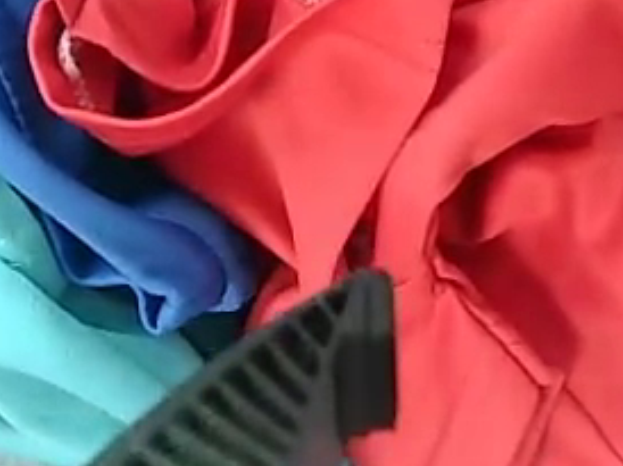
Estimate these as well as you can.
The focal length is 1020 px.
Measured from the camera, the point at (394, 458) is 241 millimetres away.
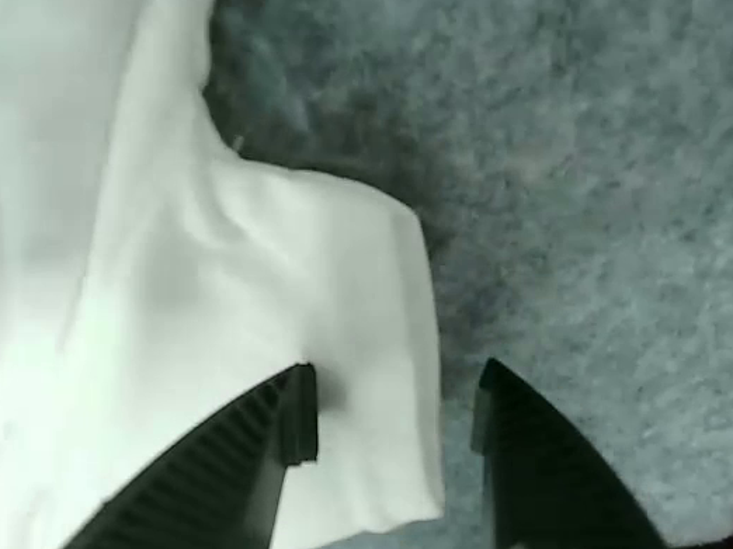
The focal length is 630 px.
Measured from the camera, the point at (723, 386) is 167 millimetres away.
